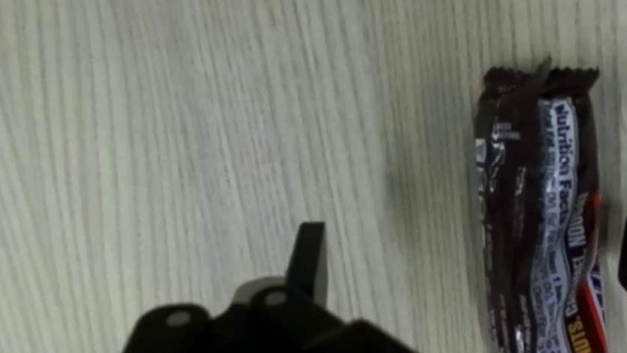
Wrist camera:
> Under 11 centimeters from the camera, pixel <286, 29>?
No
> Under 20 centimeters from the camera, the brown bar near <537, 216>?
Yes
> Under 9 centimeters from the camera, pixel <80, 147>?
No
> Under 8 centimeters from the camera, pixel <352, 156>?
No
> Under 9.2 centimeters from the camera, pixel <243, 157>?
No
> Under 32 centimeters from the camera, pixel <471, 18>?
Yes
